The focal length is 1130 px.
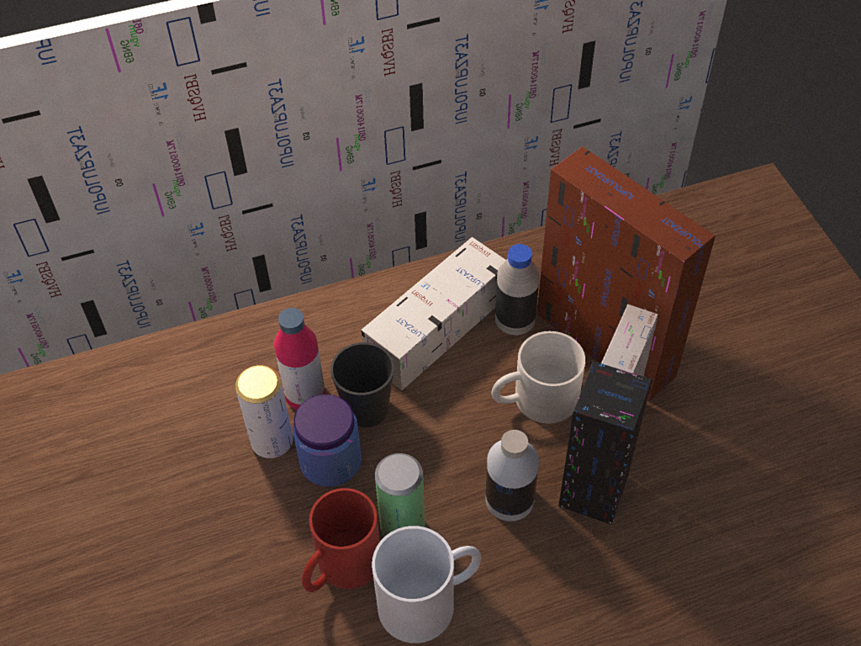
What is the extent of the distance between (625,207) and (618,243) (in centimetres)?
4.6

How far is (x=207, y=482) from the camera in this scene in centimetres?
138.7

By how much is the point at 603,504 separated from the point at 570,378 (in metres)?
0.204

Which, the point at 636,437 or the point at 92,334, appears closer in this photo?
the point at 636,437

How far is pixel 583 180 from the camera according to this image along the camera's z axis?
1300 millimetres

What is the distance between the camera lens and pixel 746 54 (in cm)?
318.2

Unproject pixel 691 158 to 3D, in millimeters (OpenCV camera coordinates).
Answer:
(680, -428, 2937)

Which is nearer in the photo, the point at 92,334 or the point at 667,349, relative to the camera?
the point at 667,349

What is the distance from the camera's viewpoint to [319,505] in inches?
49.59

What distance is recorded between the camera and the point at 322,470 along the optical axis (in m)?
1.343

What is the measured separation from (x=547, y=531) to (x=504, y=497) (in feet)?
0.258

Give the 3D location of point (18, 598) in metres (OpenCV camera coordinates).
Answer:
(-0.475, 0.317, 1.299)

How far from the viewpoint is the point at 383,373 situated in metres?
1.417

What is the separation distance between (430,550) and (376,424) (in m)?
0.228

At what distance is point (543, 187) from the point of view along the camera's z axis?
192.0 centimetres

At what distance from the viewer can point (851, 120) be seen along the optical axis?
3.013 metres

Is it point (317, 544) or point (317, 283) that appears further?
point (317, 283)
